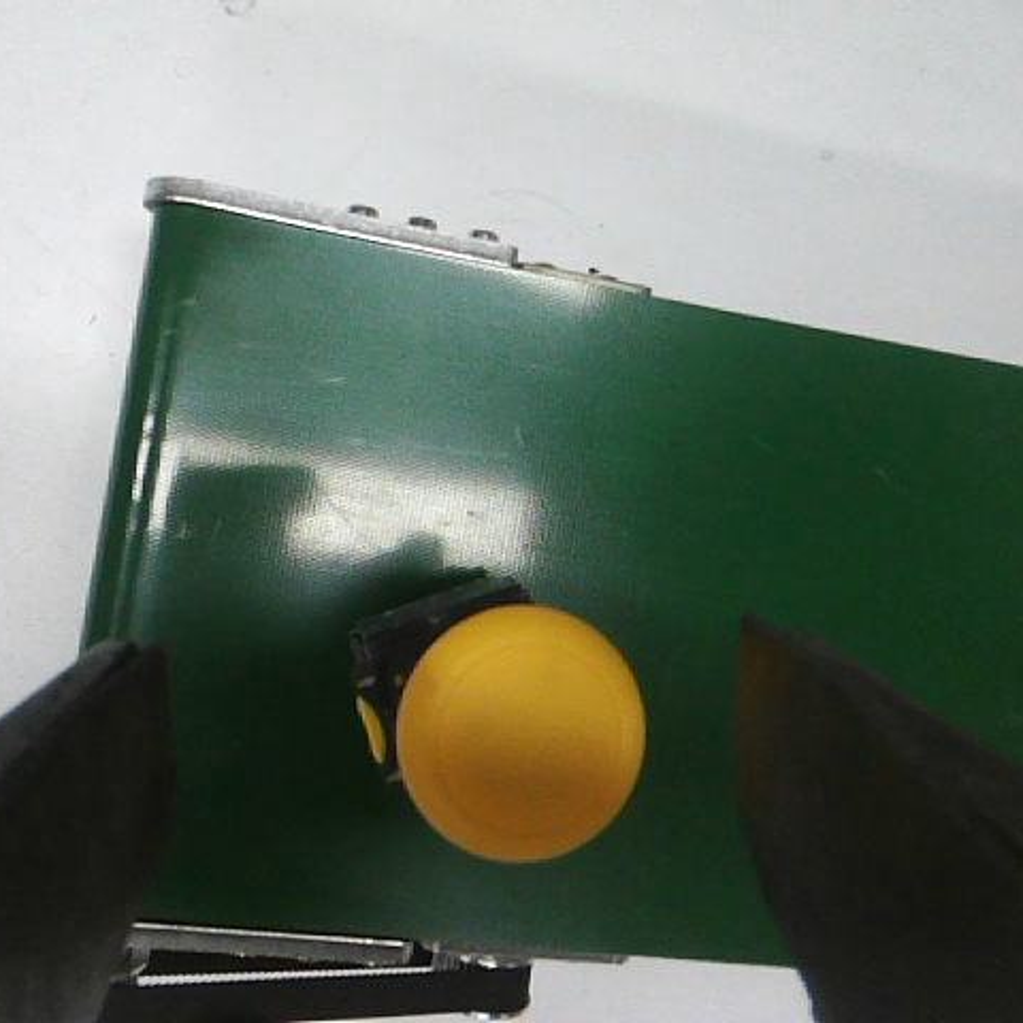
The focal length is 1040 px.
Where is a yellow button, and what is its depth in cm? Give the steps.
Location: (523, 708)
Edges: (521, 606), (521, 859)
Span in pixels = 859 − 606 = 253 px
Real span ≈ 3.8 cm
Depth = focal length × real span ÷ span in pixels = 1040 × 3.8 ÷ 253 = 15.6 cm
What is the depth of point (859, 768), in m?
0.10
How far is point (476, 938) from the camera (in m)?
0.23
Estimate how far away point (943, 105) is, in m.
0.33
